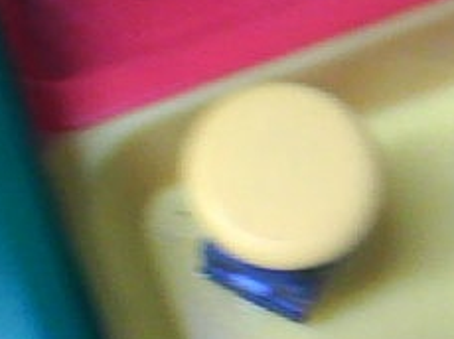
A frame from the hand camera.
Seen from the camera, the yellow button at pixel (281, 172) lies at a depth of 7.5 inches.
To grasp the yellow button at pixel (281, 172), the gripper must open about 1.5 inches.
